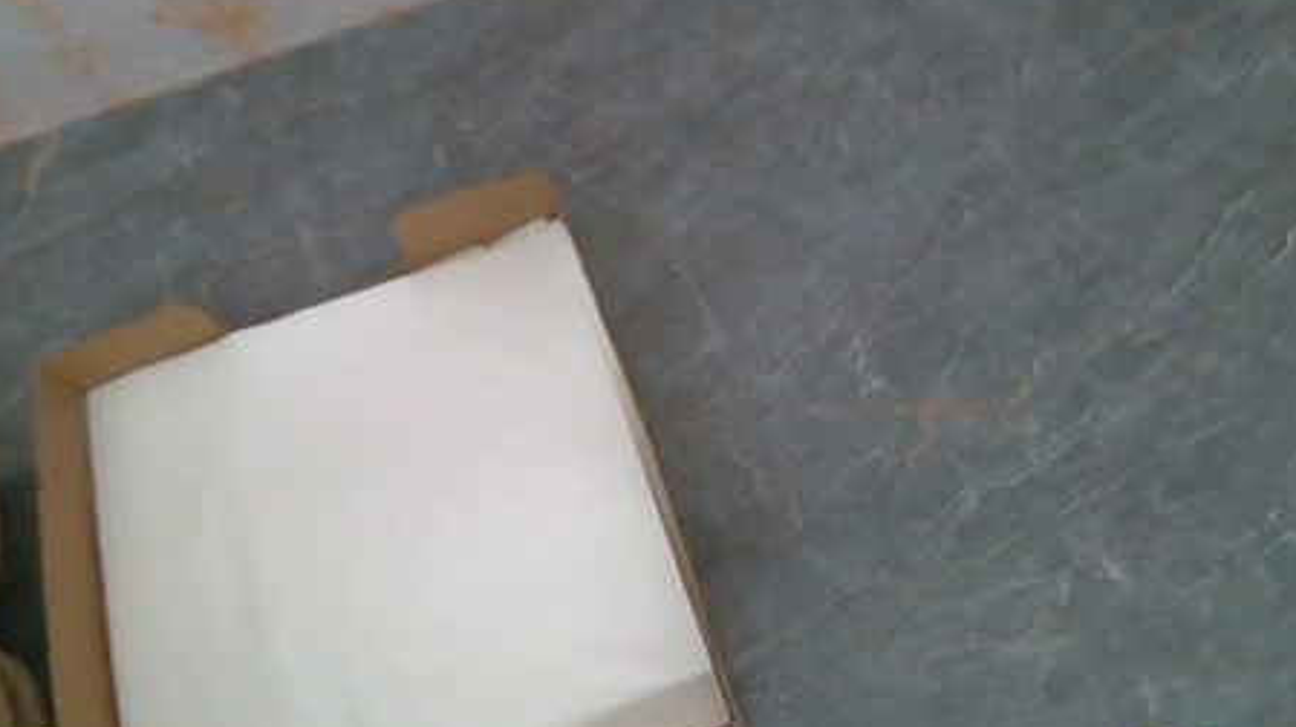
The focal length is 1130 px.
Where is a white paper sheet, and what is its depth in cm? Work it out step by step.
Pixel: (393, 592)
Opposite edges: (114, 656), (648, 487)
Size in pixels = √((648 − 114)² + (656 − 487)²) = 560 px
Real size ≈ 19.7 cm
Depth = focal length × real size ÷ size in pixels = 1130 × 19.7 ÷ 560 = 39.8 cm
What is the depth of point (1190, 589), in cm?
36.8
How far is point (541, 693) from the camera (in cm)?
36.3
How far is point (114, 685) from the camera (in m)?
0.394
